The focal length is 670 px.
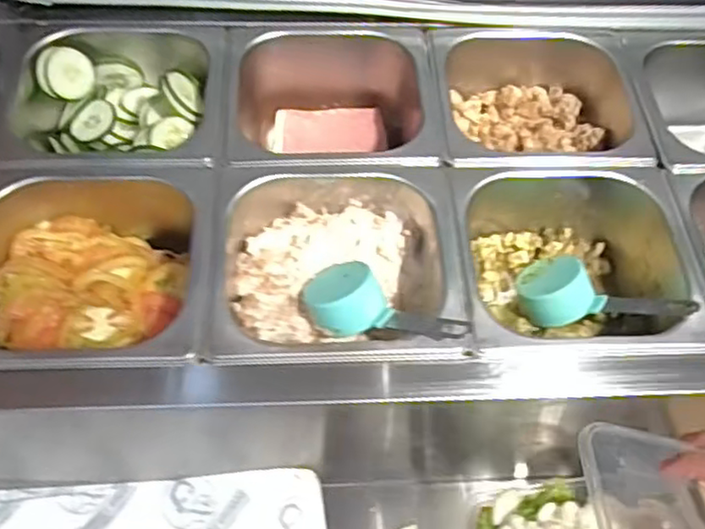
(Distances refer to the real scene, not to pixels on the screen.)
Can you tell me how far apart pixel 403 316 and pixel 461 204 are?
0.321ft

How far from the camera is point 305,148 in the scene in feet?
2.052

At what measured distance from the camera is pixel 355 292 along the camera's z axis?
0.479 meters

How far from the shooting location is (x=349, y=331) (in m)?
0.485

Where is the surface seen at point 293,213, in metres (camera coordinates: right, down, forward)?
(-0.048, -0.041, 0.546)

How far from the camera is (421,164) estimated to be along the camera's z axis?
53.9 cm

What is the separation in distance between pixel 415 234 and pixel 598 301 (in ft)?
0.490

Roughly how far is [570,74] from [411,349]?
0.349m

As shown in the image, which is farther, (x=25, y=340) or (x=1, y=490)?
(x=1, y=490)

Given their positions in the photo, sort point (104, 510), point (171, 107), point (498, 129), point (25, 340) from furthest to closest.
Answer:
1. point (498, 129)
2. point (171, 107)
3. point (104, 510)
4. point (25, 340)

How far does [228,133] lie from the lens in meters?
0.536

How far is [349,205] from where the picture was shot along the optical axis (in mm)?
547

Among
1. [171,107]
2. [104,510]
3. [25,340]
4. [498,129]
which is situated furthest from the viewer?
[498,129]

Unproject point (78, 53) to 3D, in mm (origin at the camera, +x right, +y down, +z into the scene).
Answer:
(-242, -186, 593)

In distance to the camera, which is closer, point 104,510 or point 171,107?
point 104,510

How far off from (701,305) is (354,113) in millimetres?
348

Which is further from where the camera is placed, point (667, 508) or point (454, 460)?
point (454, 460)

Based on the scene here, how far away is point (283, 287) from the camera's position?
0.510 metres

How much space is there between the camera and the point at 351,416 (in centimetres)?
63.8

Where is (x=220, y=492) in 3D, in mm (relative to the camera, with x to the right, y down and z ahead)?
(-101, 174, 514)

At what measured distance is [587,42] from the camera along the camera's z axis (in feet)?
1.951

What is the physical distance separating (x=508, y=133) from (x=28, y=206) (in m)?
0.410

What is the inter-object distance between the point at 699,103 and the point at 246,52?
463mm
